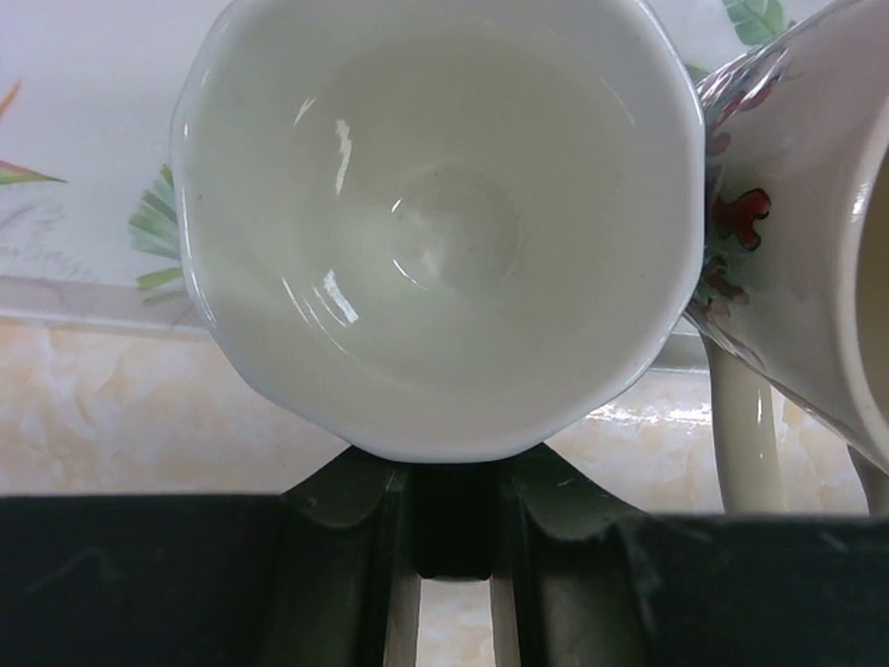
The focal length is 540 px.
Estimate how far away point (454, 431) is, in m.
0.093
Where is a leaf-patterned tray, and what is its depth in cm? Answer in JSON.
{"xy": [93, 70], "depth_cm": 18.8}
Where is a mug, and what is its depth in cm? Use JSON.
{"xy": [439, 209], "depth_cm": 11.3}
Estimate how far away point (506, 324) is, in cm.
10.4
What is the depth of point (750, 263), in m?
0.089
